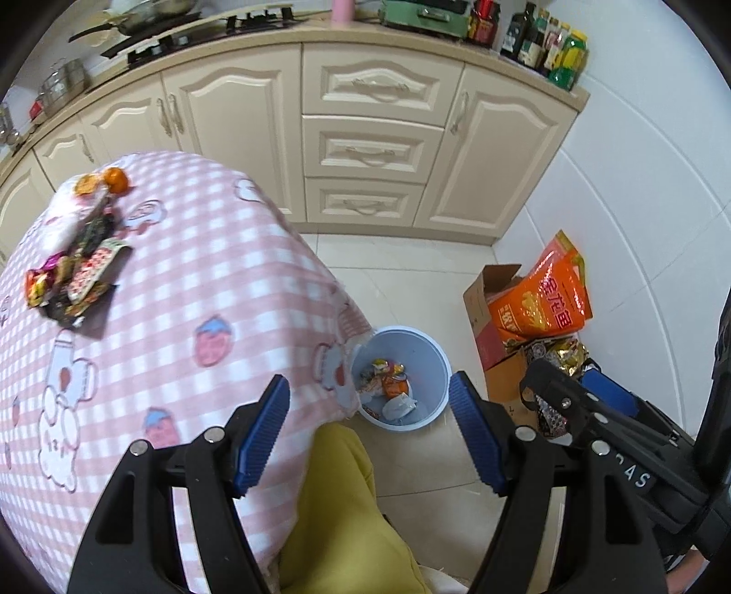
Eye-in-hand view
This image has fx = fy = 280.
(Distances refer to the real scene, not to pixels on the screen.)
the point at [537, 315] ↔ the point at [279, 108] distance:
95.2 centimeters.
the point at [228, 152] or the point at [399, 280] nearer camera:
The point at [228, 152].
nearest to cam (the point at [159, 342]|the point at [537, 315]):
The point at [159, 342].
sensor-to-point at [279, 108] distance:
59.4 centimeters.
